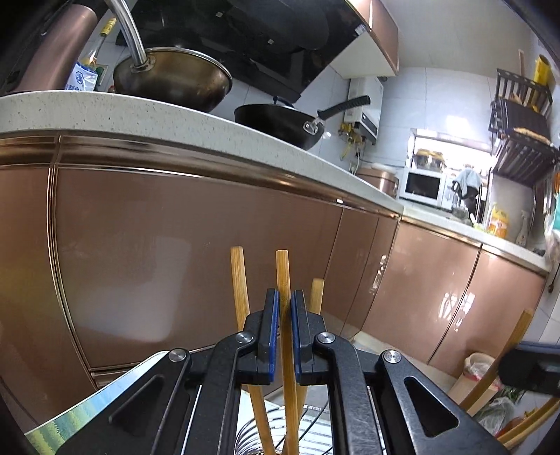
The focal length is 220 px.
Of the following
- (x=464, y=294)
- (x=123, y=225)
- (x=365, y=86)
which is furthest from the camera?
(x=365, y=86)

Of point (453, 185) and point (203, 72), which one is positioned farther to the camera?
point (453, 185)

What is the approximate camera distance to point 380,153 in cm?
150.5

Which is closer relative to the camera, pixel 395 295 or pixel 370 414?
pixel 370 414

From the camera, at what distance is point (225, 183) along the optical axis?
0.288 metres

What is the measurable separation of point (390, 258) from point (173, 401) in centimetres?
110.7

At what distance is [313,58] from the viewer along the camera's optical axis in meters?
0.723

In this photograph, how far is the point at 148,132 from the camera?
185 millimetres

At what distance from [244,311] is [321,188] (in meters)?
0.368

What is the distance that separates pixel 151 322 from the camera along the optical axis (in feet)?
0.860

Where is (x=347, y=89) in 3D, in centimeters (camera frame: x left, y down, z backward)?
(-46.2, -108.8, -125.6)

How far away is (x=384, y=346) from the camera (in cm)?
99.8

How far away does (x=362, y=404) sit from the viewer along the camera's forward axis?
0.142 feet

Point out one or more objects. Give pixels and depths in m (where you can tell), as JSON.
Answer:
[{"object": "upright bamboo chopstick", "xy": [282, 270], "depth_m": 0.122}, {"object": "perforated steel holder", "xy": [250, 438]}]

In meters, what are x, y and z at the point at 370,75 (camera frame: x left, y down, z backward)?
(-0.577, -1.090, -1.045)

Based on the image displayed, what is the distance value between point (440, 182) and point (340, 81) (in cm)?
99.5

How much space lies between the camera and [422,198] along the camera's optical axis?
1.298 metres

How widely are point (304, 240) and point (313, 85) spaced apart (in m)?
1.108
